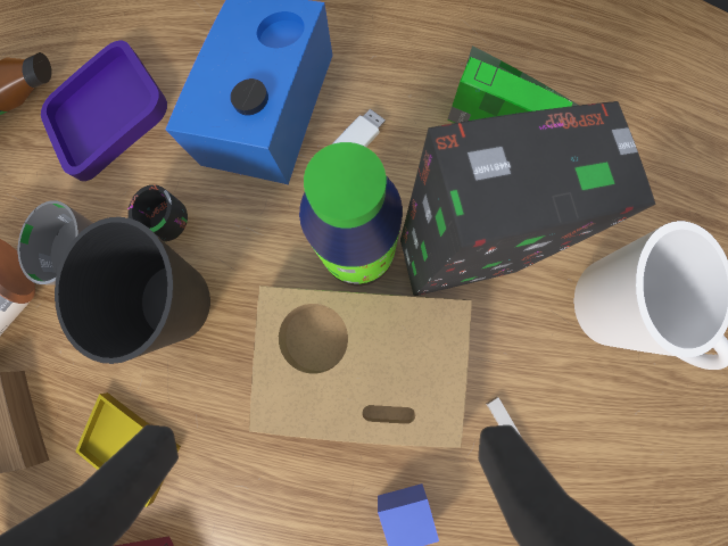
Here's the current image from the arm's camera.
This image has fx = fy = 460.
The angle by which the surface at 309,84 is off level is 90°.
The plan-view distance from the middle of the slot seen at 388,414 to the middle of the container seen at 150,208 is 202 millimeters.
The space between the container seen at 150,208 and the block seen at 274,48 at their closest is 29 millimeters.
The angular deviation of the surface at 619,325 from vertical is 4°.
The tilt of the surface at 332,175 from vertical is 90°.
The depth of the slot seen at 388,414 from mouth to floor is 11 millimeters.
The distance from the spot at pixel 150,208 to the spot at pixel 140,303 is 68 millimeters.
